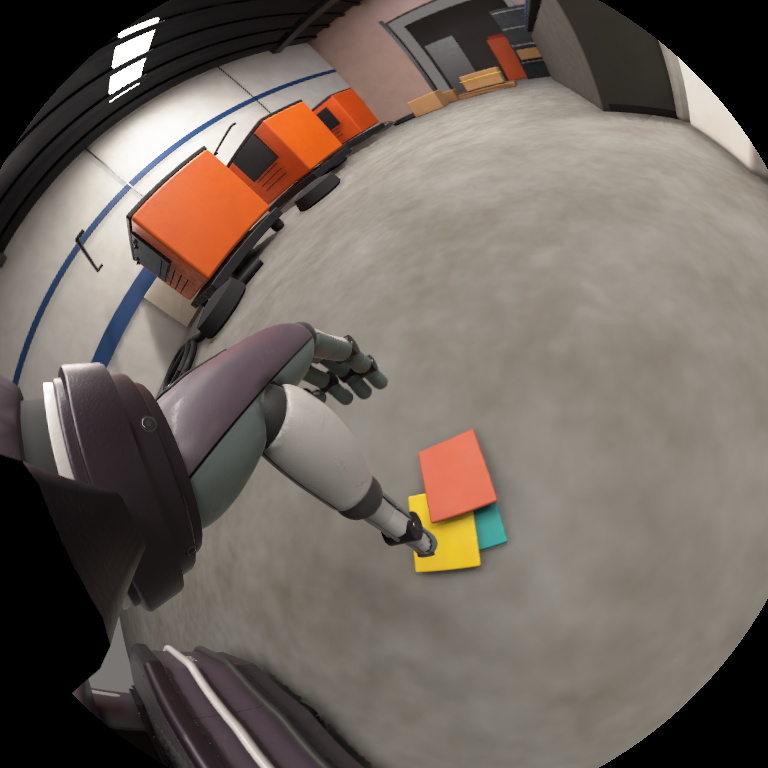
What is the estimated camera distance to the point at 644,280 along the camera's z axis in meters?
0.242

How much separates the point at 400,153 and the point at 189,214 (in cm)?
156.7

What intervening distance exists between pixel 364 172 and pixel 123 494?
6.885 ft

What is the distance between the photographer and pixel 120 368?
2043 mm

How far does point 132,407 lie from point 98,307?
148.18 inches

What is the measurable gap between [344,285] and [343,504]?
675mm

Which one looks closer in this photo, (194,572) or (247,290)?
(194,572)

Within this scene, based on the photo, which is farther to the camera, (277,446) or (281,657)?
(281,657)

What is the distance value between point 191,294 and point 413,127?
2.952 metres

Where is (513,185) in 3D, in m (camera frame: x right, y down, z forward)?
(0.345, -0.529, 0.508)

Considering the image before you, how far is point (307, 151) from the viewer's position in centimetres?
190.3

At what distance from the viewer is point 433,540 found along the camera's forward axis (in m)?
0.135

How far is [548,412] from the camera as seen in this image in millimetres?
273

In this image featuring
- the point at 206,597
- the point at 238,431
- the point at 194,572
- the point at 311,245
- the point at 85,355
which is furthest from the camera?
the point at 85,355

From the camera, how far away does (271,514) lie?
1.464 feet

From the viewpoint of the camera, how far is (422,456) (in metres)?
0.332

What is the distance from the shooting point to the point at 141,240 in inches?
46.54

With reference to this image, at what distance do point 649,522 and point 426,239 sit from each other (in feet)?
2.238

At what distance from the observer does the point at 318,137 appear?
192.9 centimetres

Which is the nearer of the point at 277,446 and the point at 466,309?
the point at 277,446

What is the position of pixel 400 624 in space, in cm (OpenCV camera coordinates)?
(2.1, 30.4, 23.8)

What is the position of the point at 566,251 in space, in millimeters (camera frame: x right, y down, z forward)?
(318, -231, 345)

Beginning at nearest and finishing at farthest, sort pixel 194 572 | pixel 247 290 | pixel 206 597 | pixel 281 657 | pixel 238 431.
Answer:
pixel 238 431 < pixel 281 657 < pixel 206 597 < pixel 194 572 < pixel 247 290
